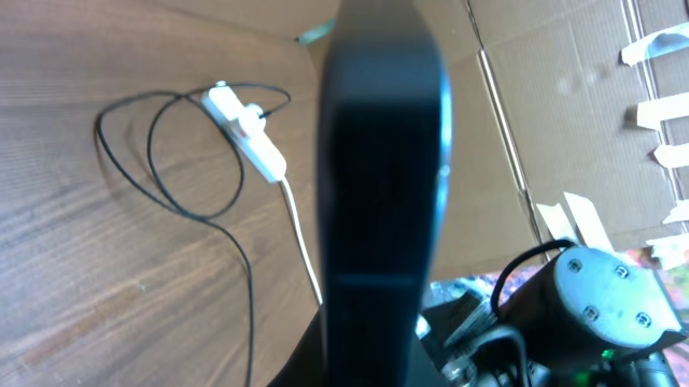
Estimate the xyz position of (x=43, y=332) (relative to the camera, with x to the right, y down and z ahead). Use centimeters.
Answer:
(-28.5, 13.1, 32.7)

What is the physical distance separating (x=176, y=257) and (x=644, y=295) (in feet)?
1.587

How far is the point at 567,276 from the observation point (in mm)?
189

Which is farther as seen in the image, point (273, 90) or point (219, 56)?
point (273, 90)

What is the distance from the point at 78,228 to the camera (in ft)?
1.235

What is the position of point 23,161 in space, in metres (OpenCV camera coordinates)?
(-0.326, -0.033, 0.350)

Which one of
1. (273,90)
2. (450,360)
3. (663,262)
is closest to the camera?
(450,360)

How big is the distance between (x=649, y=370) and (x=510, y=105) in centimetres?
79.4

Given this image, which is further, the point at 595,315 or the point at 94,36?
the point at 94,36

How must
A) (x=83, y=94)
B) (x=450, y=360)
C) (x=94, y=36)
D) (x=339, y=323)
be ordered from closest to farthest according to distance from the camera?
(x=339, y=323)
(x=450, y=360)
(x=83, y=94)
(x=94, y=36)

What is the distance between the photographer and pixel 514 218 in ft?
3.186

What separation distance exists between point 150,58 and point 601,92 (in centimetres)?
96.0

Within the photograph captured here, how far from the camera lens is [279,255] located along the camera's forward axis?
25.95 inches

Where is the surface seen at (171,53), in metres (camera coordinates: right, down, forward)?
(-0.282, -0.228, 0.562)

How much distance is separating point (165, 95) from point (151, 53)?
0.067 m

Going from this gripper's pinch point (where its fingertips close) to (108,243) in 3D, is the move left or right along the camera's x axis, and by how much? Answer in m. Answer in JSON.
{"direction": "left", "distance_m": 0.272}

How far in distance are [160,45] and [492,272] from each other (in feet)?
3.248

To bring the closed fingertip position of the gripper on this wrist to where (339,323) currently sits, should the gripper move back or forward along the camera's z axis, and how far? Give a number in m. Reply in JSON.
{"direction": "back", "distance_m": 0.045}

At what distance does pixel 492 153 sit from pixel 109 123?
86.3 cm

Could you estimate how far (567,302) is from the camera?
18.0cm

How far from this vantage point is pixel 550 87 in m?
0.863

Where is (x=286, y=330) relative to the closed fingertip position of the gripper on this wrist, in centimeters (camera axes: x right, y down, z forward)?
(-10.4, 20.9, 52.5)

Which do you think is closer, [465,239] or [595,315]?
[595,315]

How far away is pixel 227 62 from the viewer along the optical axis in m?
0.680

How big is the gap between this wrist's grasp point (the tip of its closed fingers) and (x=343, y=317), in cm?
4.8

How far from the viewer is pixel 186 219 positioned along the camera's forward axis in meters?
0.502

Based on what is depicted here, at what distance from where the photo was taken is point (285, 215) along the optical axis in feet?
2.339
